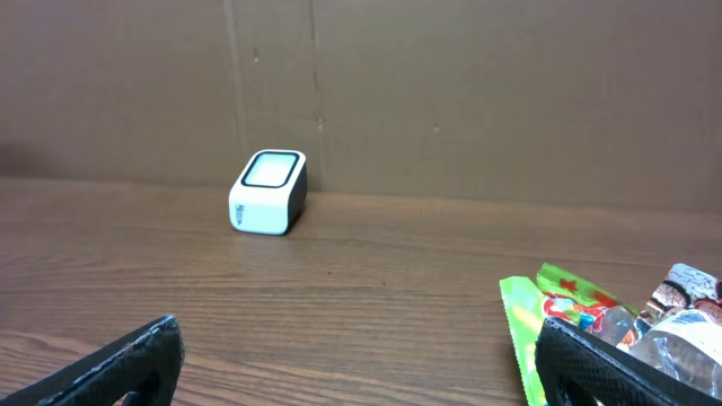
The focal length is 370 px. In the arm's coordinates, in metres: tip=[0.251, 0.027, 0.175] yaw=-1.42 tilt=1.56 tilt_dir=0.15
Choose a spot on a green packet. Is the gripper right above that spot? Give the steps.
Green packet: pixel (565, 297)
Spot straight below the gripper: below the image
Gap right in the image ≈ 0.178 m
Gap up in the image ≈ 0.182 m
Image right, in the arm's axes = (cos(yaw), sin(yaw)) = (cos(-1.42), sin(-1.42)) = (0.150, -0.989)
Image up, in the arm's axes = (-sin(yaw), cos(yaw)) = (0.989, 0.150)
Move = gap right · image right + gap up · image up = 0.178 · (0.150, -0.989) + 0.182 · (0.989, 0.150) = (0.207, -0.149) m
Goal = tip + move = (0.251, 0.027) + (0.207, -0.149) = (0.458, -0.122) m
Distance to move = √(0.207² + (-0.149)²) = 0.255 m
Lined up (within 0.02 m)? 0.255 ≥ 0.02, so no
